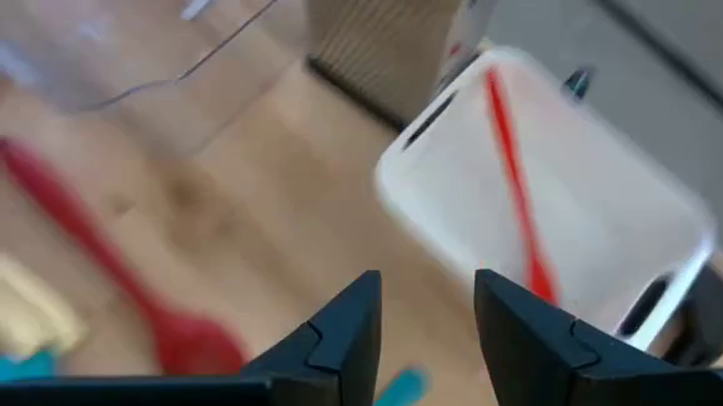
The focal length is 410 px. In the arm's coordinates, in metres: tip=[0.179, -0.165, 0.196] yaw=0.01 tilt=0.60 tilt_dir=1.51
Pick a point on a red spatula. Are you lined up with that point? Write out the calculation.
Red spatula: pixel (197, 350)
Where the gripper would land if lowered straight down: (399, 310)
Gap right in the picture ≈ -0.141 m
Gap up in the picture ≈ -0.030 m
Picture right, in the arm's axes = (cos(yaw), sin(yaw)) = (cos(0.01), sin(0.01)) = (1.000, 0.010)
Picture up, in the arm's axes = (-sin(yaw), cos(yaw)) = (-0.010, 1.000)
Move = gap right × picture right + gap up × picture up = -0.141 × (1.000, 0.010) + (-0.030) × (-0.010, 1.000) = (-0.141, -0.031) m
New position = tip + move = (0.179, -0.165) + (-0.141, -0.031) = (0.038, -0.196) m
Length of the move = √((-0.141)² + (-0.031)²) = 0.144 m
Lined up (within 0.02 m)? 0.144 ≥ 0.02, so no
